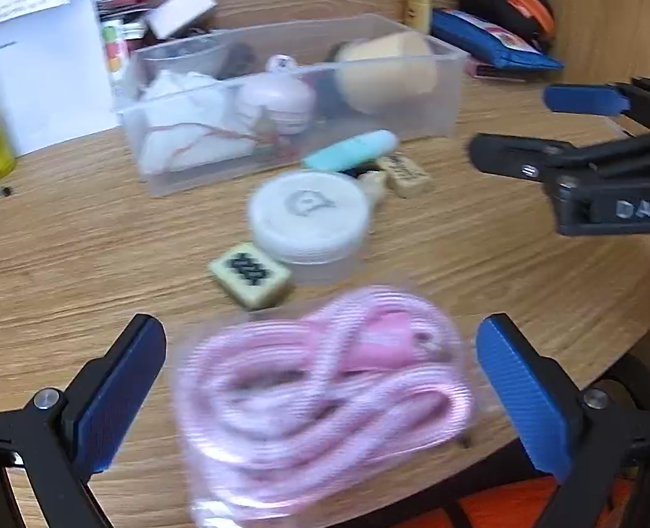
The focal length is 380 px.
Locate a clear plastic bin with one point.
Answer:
[437, 101]

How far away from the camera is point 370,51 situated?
267mm

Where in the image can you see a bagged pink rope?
(323, 414)

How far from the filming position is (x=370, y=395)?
0.417 feet

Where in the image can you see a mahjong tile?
(249, 276)

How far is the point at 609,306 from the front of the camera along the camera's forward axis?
174 mm

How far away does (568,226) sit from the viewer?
10.7 cm

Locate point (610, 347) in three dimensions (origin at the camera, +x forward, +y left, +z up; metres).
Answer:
(0.156, -0.148, -0.050)

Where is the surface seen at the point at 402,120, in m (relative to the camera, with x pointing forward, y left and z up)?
(0.275, -0.060, 0.110)

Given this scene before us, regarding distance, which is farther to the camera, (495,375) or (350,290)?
(350,290)

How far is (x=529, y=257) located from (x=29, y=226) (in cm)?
34.6

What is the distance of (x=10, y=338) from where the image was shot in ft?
0.524

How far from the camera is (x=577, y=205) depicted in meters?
0.104

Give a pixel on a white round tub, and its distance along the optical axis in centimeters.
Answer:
(307, 219), 18.7 centimeters

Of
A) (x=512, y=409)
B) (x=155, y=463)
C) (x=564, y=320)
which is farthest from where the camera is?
(x=564, y=320)

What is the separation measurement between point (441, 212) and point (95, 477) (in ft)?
0.781

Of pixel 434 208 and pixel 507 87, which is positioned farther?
pixel 507 87

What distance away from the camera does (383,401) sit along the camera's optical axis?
0.412 ft

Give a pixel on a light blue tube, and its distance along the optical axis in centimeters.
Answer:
(351, 151), 24.7 centimeters

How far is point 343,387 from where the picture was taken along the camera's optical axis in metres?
0.133

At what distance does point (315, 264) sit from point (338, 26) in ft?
0.966

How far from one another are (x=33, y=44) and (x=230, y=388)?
0.358 m
